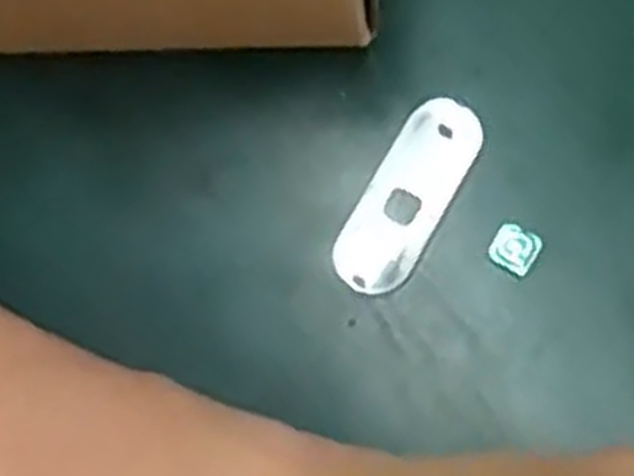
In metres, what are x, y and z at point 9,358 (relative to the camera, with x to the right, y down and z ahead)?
(-0.056, 0.022, 0.216)

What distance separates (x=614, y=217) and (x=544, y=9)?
0.057 meters

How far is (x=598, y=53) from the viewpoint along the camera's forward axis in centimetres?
27.5

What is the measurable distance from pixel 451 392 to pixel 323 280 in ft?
0.126

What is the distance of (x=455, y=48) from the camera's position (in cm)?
27.3

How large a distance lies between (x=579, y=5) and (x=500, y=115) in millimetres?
38

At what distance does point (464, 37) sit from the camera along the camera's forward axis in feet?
0.903

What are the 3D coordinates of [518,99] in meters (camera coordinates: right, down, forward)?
(0.048, -0.033, 0.271)

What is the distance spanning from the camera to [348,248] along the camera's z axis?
26.3cm

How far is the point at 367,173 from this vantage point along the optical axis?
0.874 ft

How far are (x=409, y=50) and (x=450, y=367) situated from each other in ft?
0.250

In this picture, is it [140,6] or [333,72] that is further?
[333,72]

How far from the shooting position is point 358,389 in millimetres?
261

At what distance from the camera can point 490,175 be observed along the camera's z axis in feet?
0.869

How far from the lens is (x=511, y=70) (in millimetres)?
273

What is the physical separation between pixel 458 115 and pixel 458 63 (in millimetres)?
14

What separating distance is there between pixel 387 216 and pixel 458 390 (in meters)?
0.043

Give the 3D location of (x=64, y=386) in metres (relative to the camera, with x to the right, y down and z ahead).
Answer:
(-0.045, 0.027, 0.213)

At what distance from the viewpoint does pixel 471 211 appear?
0.264m
